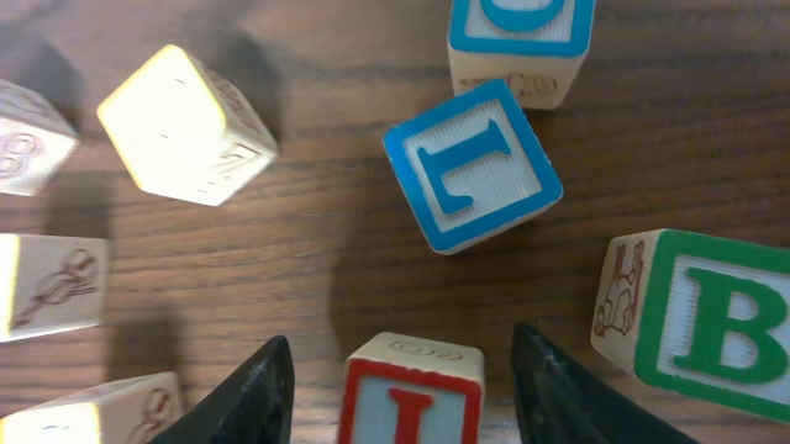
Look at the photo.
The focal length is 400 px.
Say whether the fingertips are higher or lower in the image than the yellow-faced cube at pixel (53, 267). The fingertips are lower in the image.
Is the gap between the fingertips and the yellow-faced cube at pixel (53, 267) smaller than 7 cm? nope
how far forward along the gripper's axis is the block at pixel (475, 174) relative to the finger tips 1.0 cm ahead.
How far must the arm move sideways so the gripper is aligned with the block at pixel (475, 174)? Looks like 1.8 cm to the right.
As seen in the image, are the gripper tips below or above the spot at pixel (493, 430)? In the image, the gripper tips are above the spot at pixel (493, 430).
